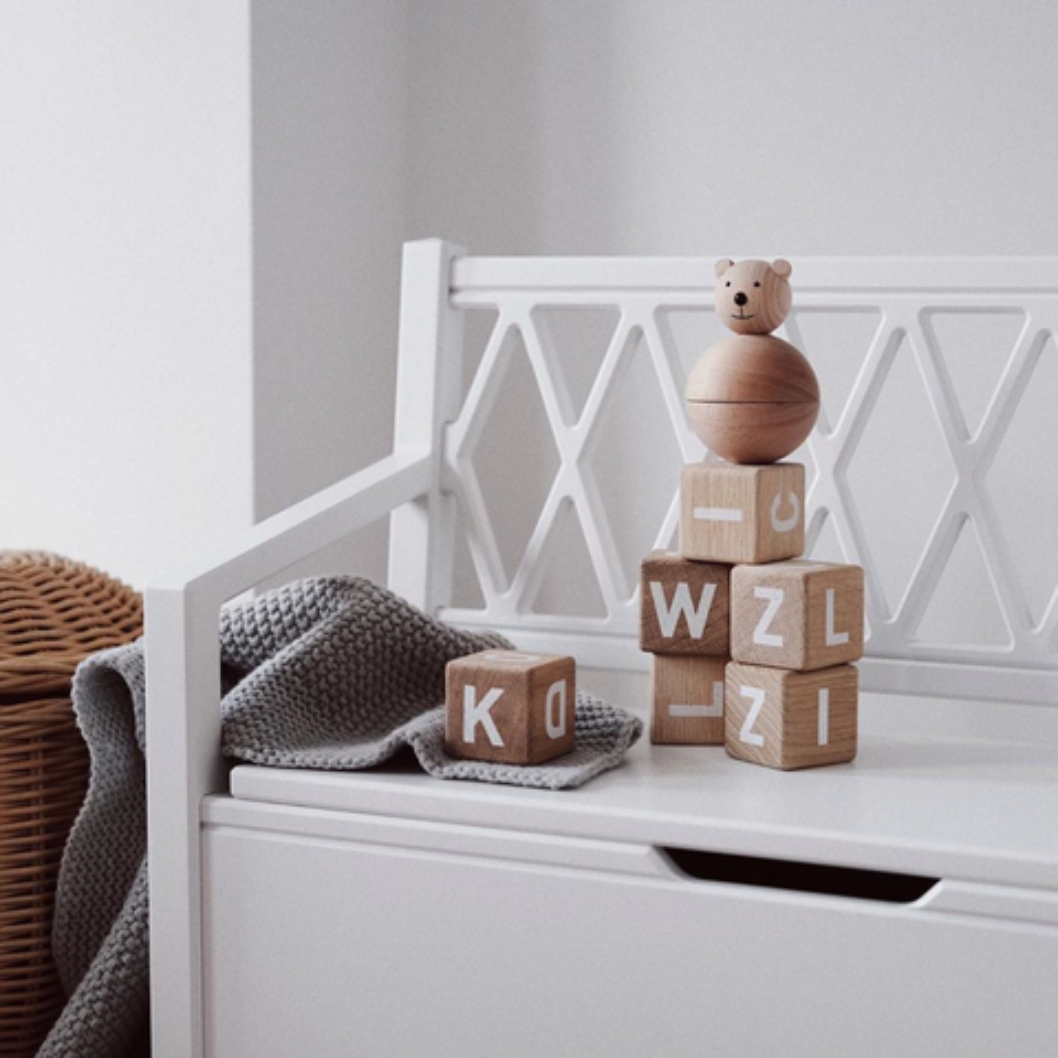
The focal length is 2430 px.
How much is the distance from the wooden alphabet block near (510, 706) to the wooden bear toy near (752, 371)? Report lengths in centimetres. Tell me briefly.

Roughly 19.6 cm.

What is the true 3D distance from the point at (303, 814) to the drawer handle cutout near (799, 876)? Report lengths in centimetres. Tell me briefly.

Roughly 22.8 cm.

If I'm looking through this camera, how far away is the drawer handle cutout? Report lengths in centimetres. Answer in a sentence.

I'd estimate 110.9 cm.

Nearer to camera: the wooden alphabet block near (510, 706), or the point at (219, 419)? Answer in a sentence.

The wooden alphabet block near (510, 706) sits closer.

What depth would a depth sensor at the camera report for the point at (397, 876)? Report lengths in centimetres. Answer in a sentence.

I'd estimate 109.3 cm.

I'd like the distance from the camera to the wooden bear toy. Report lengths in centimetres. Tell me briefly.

114.3 cm, roughly.

